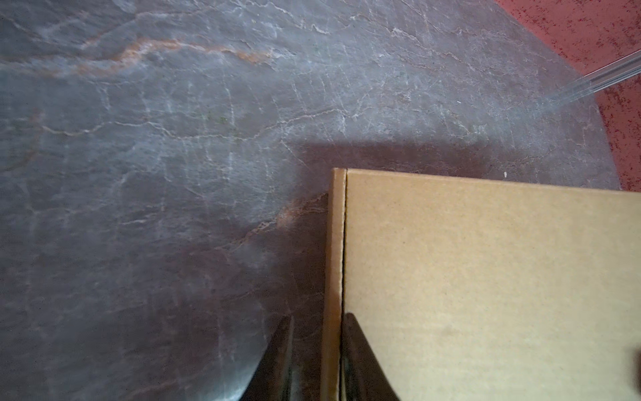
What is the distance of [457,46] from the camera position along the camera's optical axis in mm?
275

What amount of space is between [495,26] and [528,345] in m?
0.41

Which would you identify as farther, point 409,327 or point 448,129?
point 448,129

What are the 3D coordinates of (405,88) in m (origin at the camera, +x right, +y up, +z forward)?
(0.083, 0.098, 0.213)

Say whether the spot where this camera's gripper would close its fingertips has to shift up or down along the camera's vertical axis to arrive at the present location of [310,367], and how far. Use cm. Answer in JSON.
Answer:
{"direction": "down", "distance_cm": 3.6}

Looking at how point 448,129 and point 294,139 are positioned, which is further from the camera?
point 448,129

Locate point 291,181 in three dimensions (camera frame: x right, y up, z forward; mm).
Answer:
(-17, 10, 143)

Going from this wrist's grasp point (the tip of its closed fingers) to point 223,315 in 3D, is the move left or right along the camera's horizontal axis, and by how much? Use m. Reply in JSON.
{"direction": "left", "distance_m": 0.046}

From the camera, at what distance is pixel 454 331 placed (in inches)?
4.50

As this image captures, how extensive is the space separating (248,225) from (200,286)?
3.6 centimetres

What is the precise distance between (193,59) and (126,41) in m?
0.03

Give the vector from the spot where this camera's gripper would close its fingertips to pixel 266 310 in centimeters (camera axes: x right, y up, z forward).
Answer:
(-2.7, -0.5, 2.7)

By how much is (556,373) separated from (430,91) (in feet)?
0.72

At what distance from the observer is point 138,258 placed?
0.10 meters

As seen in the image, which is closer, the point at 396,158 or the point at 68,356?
the point at 68,356

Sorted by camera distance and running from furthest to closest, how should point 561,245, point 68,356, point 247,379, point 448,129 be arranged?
point 448,129, point 561,245, point 247,379, point 68,356

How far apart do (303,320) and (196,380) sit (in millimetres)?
55

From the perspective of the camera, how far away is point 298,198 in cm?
14.3

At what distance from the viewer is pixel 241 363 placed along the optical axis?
0.11 metres

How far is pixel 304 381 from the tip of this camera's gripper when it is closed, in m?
0.05

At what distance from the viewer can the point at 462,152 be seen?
0.768ft

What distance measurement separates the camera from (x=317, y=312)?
5.24 inches

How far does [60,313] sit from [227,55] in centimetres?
14.3

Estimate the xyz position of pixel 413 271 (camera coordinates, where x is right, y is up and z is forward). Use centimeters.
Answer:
(4.9, -3.5, 11.6)

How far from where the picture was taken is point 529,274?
0.13 meters

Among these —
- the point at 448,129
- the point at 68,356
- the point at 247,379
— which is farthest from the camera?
the point at 448,129

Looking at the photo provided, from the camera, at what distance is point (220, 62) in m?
0.14
